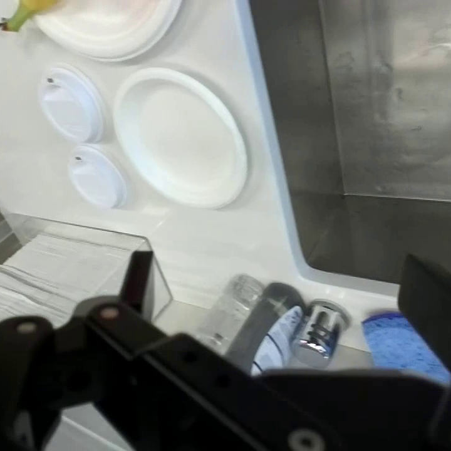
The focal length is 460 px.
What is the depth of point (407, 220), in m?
0.526
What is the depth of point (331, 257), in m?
0.508
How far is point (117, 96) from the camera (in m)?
0.445
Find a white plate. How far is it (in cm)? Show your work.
Position in the image: (180, 136)
Edges: (124, 81), (238, 195)
Span in the image = sqrt((238 - 124)^2 + (195 - 81)^2) = 161 px
Real span: about 15.2 cm
Distance = focal length * real span / span in the image = 460 * 15.2 / 161 = 43.4 cm
